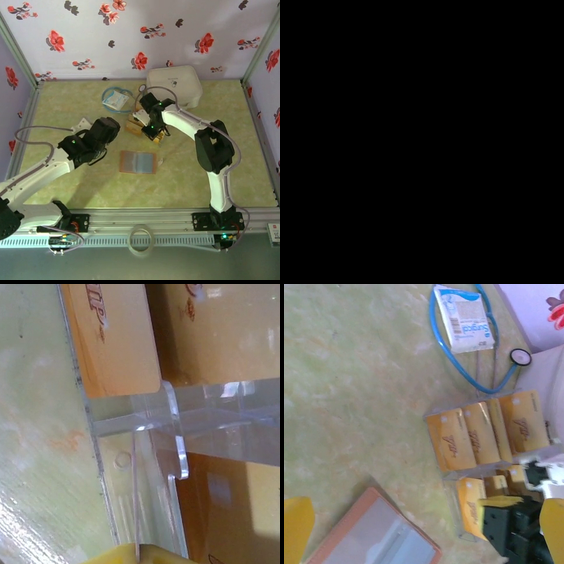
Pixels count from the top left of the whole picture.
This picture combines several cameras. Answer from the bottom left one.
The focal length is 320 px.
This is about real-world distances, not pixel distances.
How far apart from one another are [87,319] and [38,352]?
0.032 meters

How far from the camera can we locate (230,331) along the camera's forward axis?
7.0 centimetres

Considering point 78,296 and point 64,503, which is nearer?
point 78,296

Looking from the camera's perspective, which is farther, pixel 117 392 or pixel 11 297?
pixel 11 297

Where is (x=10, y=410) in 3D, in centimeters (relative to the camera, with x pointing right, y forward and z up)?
(-5.4, 13.2, 0.6)

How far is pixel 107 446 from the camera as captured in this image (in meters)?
0.136

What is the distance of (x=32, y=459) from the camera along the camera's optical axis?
0.445 ft

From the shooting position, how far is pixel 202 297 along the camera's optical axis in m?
0.075

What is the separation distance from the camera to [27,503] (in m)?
0.139

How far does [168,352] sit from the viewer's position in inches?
3.53

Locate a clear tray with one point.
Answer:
[236, 401]

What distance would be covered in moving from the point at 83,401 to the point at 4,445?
39mm

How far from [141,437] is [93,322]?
0.050 m

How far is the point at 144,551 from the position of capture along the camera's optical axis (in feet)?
0.273

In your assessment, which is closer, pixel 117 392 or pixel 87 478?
pixel 117 392

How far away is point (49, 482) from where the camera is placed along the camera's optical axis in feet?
0.452

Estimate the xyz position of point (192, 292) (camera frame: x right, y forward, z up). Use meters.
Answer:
(0.013, 0.077, 0.031)

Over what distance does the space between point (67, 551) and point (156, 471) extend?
0.189 ft
